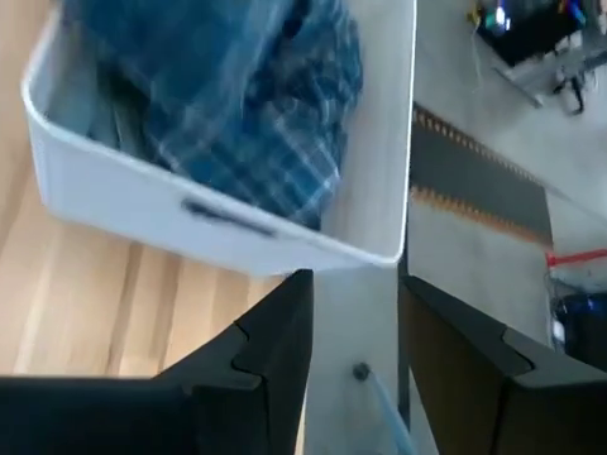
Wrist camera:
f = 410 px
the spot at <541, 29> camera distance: 2.73 meters
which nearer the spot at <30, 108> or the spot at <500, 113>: the spot at <30, 108>
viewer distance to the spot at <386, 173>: 0.41 meters
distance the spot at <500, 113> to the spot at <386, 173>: 2.79 meters
